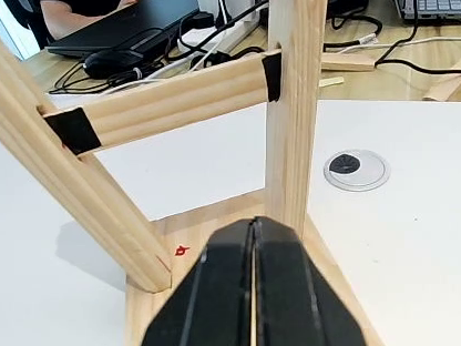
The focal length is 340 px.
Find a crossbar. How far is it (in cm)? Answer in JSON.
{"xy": [177, 99], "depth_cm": 16.3}
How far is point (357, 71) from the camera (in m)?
0.40
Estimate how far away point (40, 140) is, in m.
0.15
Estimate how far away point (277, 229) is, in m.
0.09
